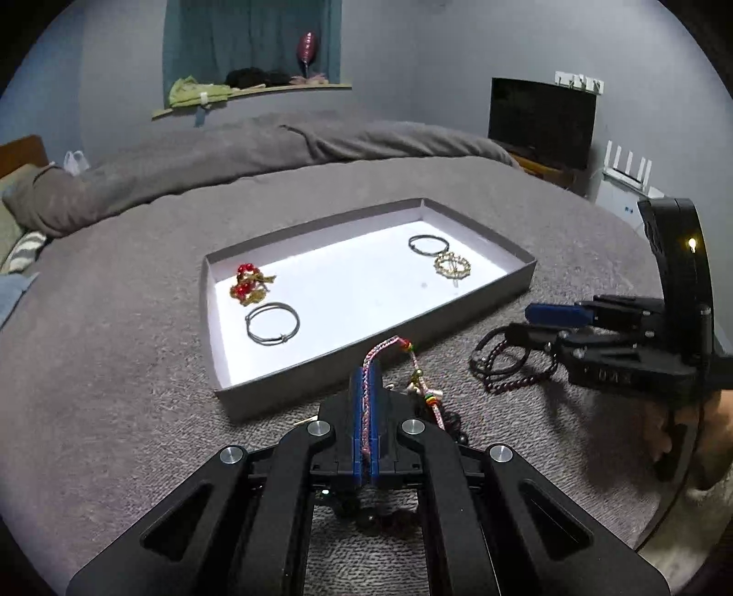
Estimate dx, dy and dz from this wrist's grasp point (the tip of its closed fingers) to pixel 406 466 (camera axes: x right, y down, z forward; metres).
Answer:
(0.011, 0.009, -0.064)

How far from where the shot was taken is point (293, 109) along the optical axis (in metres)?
1.810

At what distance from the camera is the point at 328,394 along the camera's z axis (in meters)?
0.177

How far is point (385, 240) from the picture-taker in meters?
0.341

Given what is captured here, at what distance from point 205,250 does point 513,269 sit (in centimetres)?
38.9

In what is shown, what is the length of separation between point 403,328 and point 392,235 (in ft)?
0.641

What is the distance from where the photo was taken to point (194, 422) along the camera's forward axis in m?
0.153

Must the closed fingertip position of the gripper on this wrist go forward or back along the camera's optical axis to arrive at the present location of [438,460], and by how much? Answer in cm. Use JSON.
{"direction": "back", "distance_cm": 6.7}

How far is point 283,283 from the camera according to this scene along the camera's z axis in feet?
0.916

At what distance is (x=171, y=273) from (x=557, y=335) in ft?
1.324

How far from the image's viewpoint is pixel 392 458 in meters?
0.070

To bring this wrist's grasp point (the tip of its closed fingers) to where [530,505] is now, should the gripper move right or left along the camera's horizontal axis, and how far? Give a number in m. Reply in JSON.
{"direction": "right", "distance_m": 0.041}

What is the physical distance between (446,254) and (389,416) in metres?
0.256

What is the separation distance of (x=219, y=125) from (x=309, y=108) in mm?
1235

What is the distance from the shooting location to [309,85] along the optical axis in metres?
1.764

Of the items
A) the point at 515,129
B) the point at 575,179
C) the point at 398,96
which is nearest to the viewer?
the point at 575,179

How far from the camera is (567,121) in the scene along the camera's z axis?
94.6 centimetres

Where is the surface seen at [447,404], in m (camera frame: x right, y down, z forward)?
(0.051, 0.064, 0.165)

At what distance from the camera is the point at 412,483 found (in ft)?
0.213

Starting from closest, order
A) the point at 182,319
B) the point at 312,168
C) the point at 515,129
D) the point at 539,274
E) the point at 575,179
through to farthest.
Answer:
the point at 182,319, the point at 539,274, the point at 312,168, the point at 575,179, the point at 515,129

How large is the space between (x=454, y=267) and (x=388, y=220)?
119 millimetres

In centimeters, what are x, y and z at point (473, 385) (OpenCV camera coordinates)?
(7.1, 5.5, 17.5)

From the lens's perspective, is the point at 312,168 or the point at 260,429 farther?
the point at 312,168

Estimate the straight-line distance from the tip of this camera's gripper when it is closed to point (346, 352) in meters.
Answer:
0.036

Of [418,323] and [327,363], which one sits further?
[418,323]

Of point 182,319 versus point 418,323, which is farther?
point 182,319

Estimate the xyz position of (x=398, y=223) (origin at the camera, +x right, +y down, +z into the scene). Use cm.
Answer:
(4.3, -10.7, 36.8)
